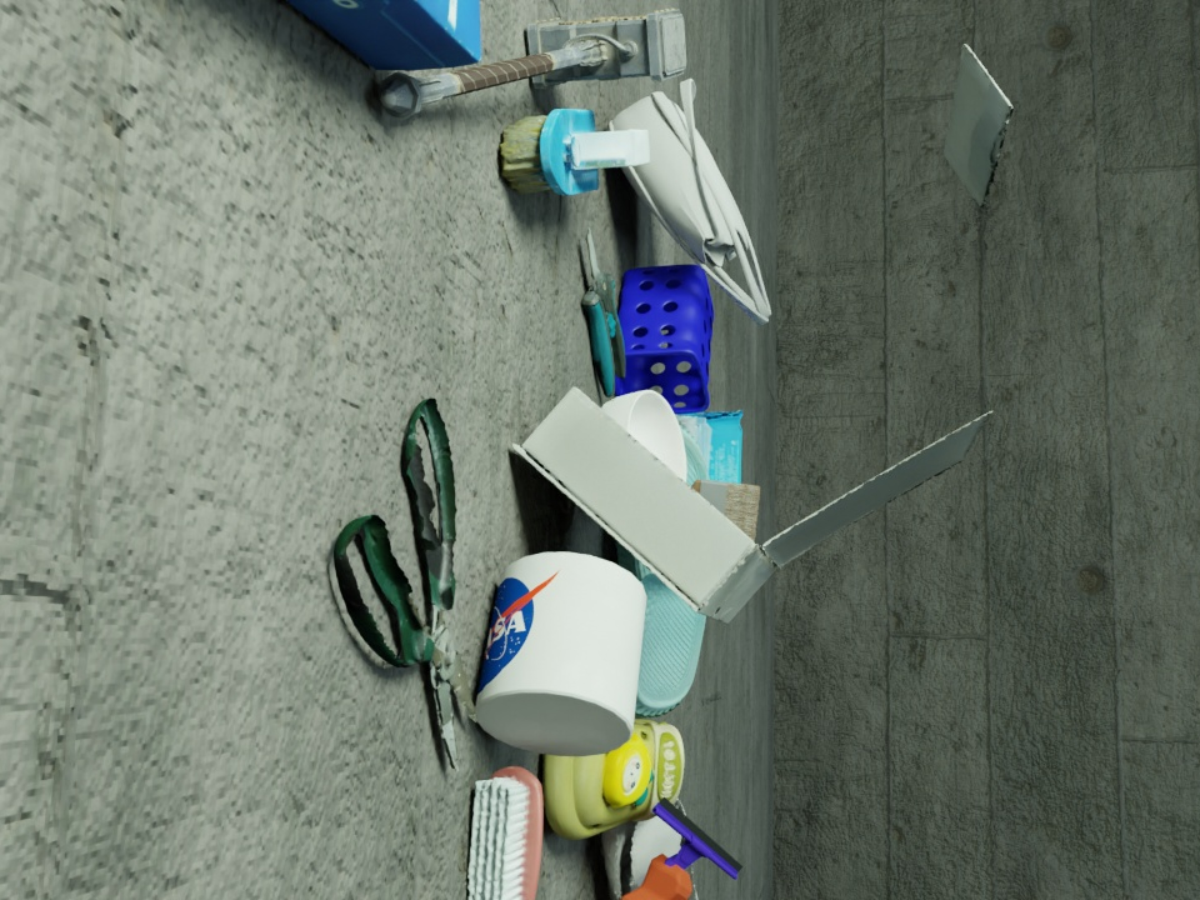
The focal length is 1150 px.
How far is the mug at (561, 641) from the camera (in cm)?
69.4
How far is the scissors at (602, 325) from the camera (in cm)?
95.2
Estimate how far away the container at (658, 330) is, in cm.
105.4
